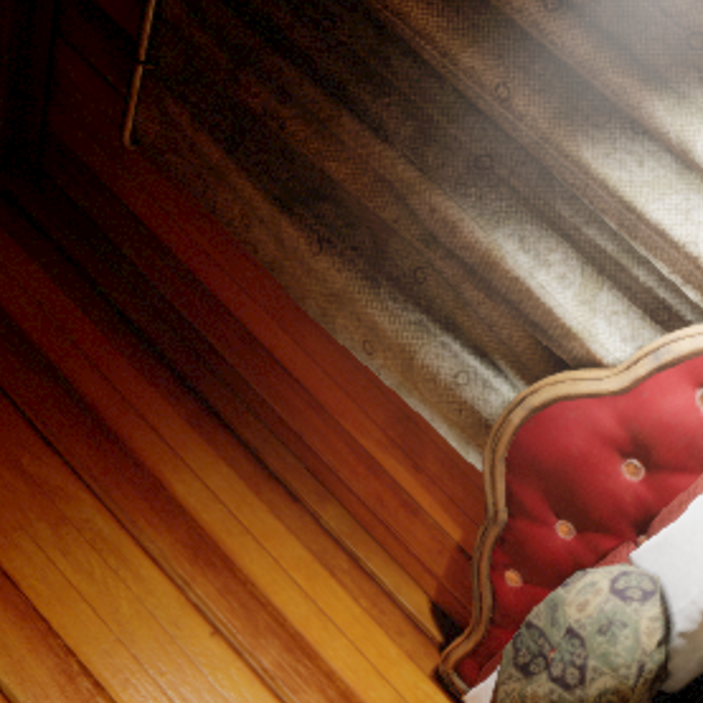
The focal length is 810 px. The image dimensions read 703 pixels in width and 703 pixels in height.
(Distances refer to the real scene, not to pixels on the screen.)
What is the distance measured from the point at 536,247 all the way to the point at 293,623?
114 centimetres

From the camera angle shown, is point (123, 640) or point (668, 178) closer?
point (668, 178)

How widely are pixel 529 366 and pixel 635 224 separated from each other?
39cm

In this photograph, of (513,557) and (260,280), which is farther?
(260,280)

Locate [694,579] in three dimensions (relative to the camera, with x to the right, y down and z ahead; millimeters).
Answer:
(488, 326, 1082)

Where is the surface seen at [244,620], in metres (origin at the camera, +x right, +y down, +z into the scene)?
(-0.27, 0.69, 2.01)

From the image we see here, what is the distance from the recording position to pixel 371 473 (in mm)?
2254

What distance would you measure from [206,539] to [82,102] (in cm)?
132

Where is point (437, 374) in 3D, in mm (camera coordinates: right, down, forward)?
(201, 63, 1851)

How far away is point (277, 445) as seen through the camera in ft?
8.08

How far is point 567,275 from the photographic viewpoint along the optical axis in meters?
1.54

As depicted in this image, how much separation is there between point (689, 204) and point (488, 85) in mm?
424

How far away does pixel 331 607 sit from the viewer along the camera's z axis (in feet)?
6.97

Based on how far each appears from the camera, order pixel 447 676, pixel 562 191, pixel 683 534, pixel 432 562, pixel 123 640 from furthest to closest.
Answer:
pixel 432 562, pixel 447 676, pixel 123 640, pixel 562 191, pixel 683 534

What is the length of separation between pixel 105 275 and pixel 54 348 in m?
0.37

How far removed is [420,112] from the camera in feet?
5.58

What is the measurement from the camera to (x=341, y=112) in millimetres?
1777

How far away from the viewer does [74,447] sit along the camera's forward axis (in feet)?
7.22

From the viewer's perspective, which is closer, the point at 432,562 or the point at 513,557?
the point at 513,557

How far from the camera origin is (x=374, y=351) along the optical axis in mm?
1945

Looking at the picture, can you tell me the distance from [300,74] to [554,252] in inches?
26.6

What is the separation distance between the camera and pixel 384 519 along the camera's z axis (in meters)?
2.28

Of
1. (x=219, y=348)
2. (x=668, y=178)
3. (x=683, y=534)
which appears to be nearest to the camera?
(x=683, y=534)
